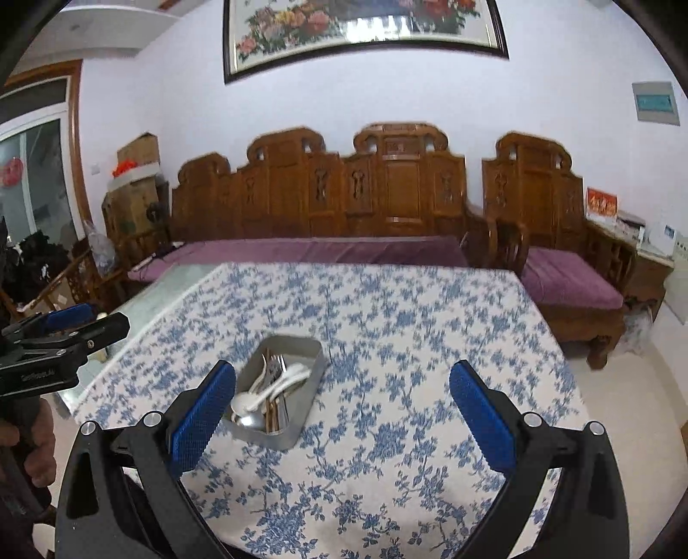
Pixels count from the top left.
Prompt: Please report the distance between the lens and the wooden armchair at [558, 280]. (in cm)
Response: approximately 82.0 cm

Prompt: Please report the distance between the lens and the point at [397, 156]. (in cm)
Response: approximately 130.1 cm

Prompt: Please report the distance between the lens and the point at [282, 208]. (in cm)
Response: approximately 154.6 cm

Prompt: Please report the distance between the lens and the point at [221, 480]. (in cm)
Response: approximately 28.1 cm

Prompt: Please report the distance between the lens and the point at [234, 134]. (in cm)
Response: approximately 147.3 cm

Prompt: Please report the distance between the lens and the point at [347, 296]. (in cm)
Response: approximately 70.4 cm

